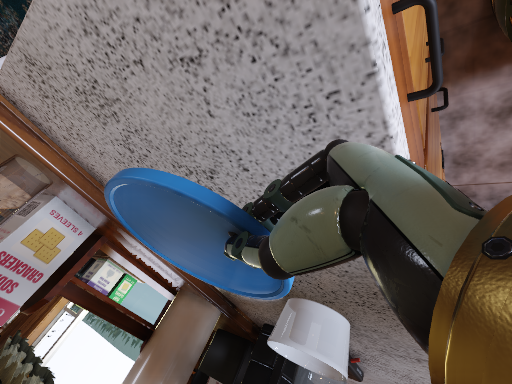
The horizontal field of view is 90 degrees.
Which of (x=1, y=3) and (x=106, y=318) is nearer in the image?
(x=106, y=318)

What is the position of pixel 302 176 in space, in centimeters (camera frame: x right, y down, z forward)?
(2.3, -0.8, 12.5)

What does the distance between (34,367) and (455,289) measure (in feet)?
13.18

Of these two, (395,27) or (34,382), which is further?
(34,382)

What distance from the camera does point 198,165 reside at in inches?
12.08

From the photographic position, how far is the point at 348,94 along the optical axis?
17.3 centimetres

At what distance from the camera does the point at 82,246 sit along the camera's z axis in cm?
62.3

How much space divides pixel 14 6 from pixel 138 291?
15915 mm

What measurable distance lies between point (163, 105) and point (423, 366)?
627 mm

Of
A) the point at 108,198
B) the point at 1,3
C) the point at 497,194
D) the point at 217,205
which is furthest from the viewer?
the point at 1,3

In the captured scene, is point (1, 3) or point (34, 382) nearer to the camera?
point (1, 3)

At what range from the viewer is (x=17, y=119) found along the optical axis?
0.39 m

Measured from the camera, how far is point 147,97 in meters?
0.26

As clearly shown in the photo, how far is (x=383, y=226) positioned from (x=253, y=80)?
0.16 meters

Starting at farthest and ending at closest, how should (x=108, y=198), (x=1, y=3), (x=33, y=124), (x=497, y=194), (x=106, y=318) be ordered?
(x=1, y=3) → (x=497, y=194) → (x=106, y=318) → (x=33, y=124) → (x=108, y=198)

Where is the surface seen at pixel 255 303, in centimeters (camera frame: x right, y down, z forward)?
(-0.1, 28.2, 64.8)

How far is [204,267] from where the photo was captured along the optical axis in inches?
8.89

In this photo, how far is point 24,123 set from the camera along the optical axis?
39.7 cm

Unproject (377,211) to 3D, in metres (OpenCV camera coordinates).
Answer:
(0.032, 0.005, 0.068)

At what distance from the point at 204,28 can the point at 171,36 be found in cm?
3.2

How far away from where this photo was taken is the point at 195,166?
1.020ft

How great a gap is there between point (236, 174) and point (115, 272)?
2555 millimetres

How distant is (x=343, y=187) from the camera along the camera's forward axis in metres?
0.08
